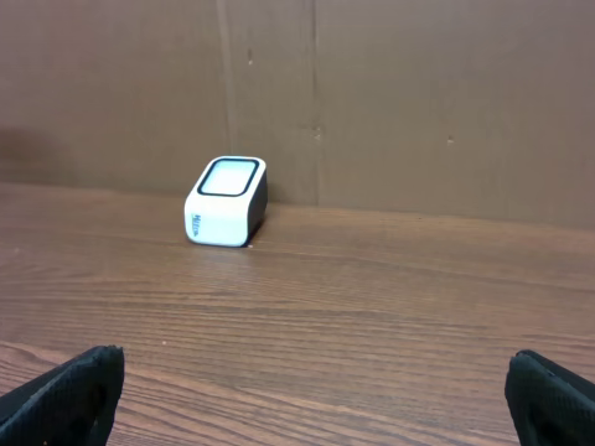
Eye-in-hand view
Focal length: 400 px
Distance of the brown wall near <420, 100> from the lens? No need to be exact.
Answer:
I'd estimate 55 cm.
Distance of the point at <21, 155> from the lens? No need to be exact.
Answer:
I'd estimate 82 cm.
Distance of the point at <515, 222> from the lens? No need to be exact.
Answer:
I'd estimate 57 cm.
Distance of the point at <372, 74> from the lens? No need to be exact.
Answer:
I'd estimate 55 cm.
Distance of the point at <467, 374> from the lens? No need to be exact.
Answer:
I'd estimate 32 cm.
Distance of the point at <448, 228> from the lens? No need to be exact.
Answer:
I'd estimate 56 cm.
